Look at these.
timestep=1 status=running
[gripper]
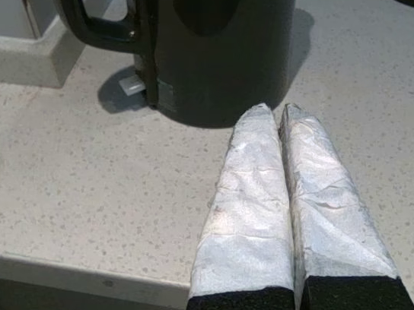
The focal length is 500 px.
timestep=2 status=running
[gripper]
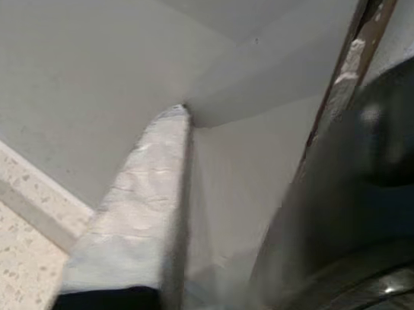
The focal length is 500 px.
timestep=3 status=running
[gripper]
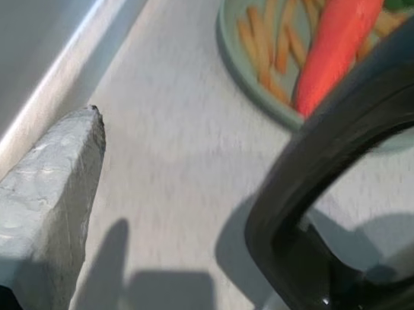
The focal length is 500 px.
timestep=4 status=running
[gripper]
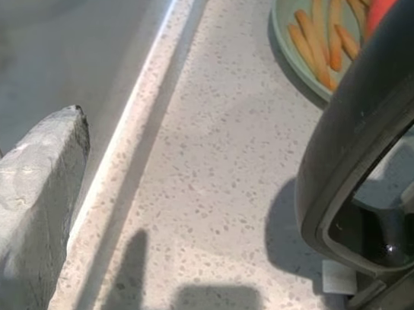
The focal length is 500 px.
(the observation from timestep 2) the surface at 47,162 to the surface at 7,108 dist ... 3.1 cm.
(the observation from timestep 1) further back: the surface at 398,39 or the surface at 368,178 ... The surface at 398,39.
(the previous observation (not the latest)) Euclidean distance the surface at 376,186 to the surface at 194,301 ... 15.3 cm.
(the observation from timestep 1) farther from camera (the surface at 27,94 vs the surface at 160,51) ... The surface at 27,94.
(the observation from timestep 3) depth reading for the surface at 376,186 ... 34.0 cm.
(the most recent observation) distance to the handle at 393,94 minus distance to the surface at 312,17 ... -28.6 cm.
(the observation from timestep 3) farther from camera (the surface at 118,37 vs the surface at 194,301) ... The surface at 118,37.
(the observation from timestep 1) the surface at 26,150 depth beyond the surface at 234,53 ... 5.7 cm.
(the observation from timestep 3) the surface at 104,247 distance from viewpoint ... 28.2 cm.
